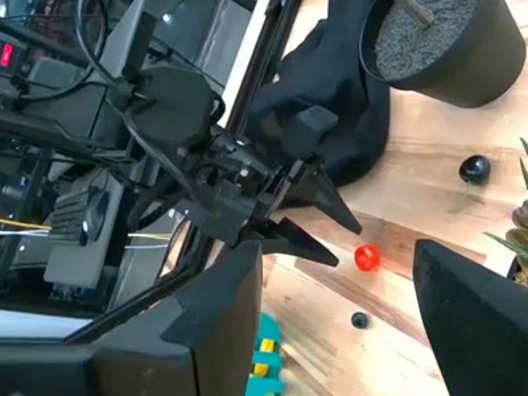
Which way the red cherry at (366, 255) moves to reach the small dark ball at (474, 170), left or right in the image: right.
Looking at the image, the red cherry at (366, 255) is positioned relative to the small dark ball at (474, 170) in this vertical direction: down.
